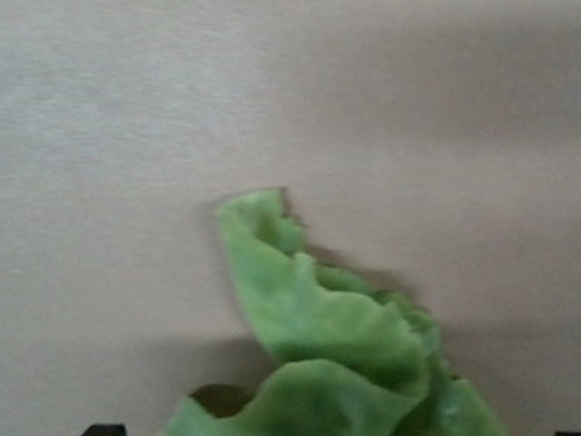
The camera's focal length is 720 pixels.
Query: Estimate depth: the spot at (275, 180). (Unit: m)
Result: 0.188
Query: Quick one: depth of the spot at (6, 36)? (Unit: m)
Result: 0.191
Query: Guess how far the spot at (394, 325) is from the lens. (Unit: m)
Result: 0.178
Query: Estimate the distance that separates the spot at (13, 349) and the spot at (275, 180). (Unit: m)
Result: 0.086
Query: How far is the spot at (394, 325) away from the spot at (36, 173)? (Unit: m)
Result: 0.101
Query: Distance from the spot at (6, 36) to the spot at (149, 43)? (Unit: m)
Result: 0.037
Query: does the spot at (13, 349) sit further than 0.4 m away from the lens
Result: no
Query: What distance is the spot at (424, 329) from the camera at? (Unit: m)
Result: 0.187
